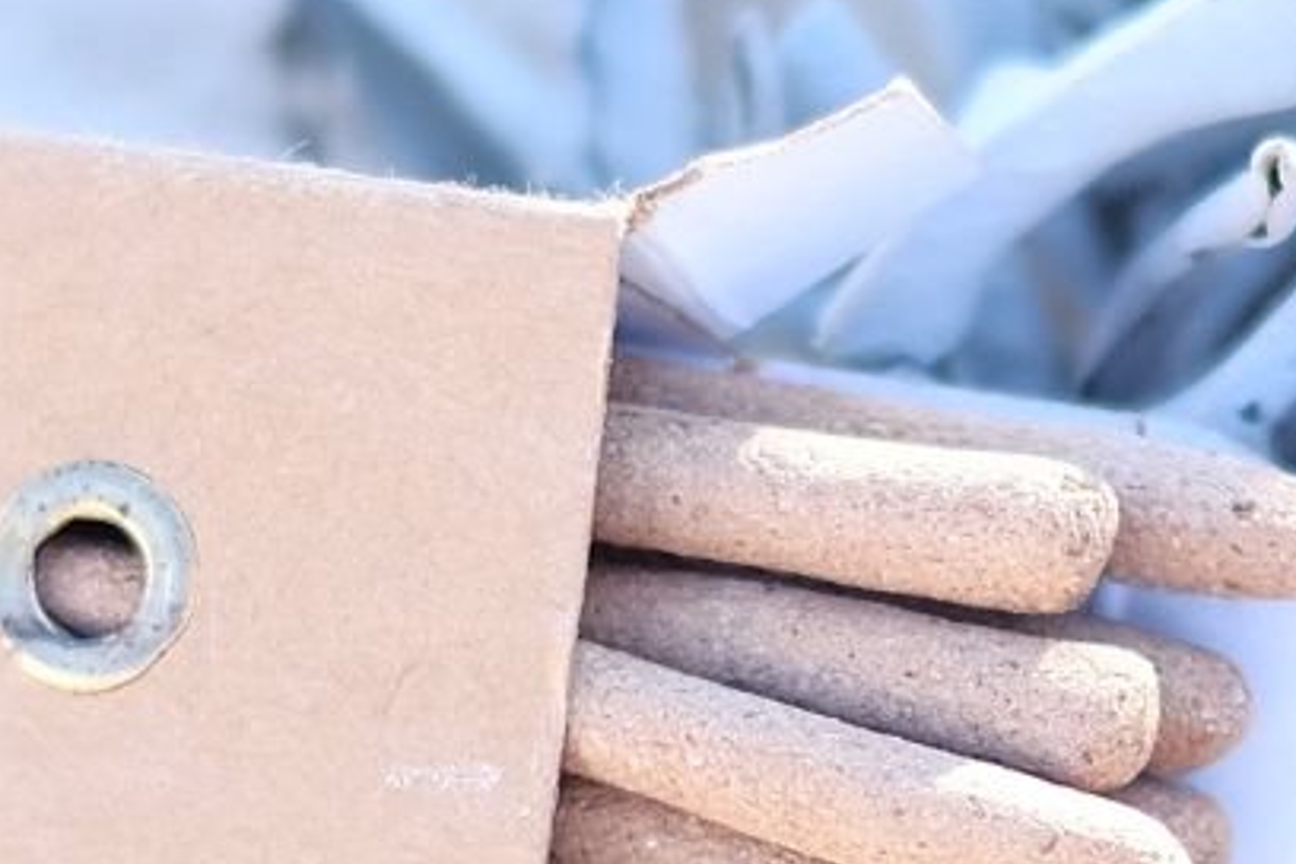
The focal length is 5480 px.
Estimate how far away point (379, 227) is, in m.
0.244
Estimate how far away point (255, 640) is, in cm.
24.2
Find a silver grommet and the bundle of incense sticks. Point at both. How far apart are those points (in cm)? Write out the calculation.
Silver grommet: pixel (103, 576), depth: about 24.4 cm
Bundle of incense sticks: pixel (906, 795), depth: about 24.0 cm
Gap in the image plane: about 3.7 cm
Depth gap = 24.4 - 24.0 = 0.4 cm
Distance = sqrt(gap in the image plane^2 + depth gap^2) = sqrt(3.7^2 + 0.4^2) = 3.7 cm
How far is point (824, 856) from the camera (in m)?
0.244
